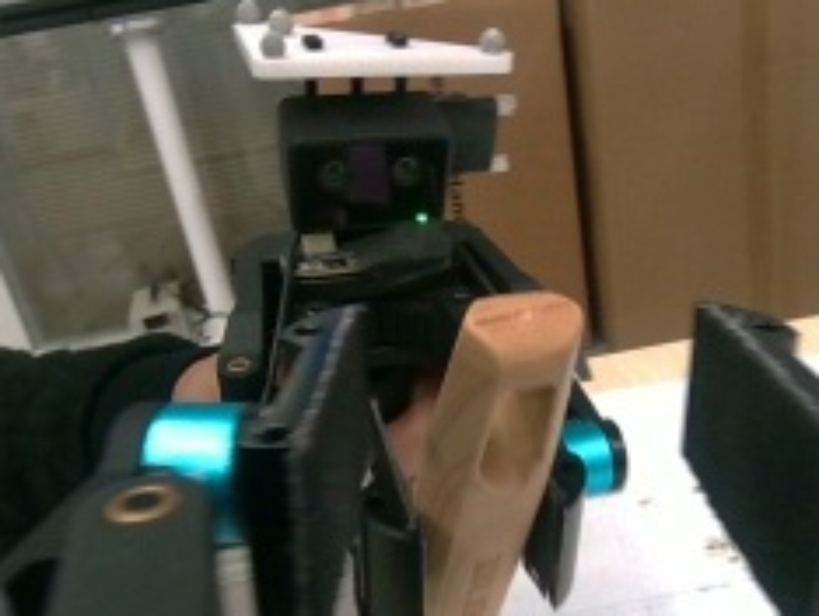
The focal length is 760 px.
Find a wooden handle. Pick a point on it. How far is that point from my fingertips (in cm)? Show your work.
Where the fingertips would meet: pixel (510, 393), depth ~ 11.2 cm
Wooden handle: pixel (505, 390), depth ~ 11.2 cm
Forward = object depth - fingertip depth = 11.2 - 11.2 = 0.0 cm
Right of the fingertips ~ -0.1 cm
Down from the fingertips ~ 0.0 cm
Distance = sqrt(forward**2 + right**2 + down**2) = sqrt(0.0**2 + (-0.1)**2 + 0.0**2) = 0.1 cm
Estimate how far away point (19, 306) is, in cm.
238.0
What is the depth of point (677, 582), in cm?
36.4
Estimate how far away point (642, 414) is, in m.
0.510
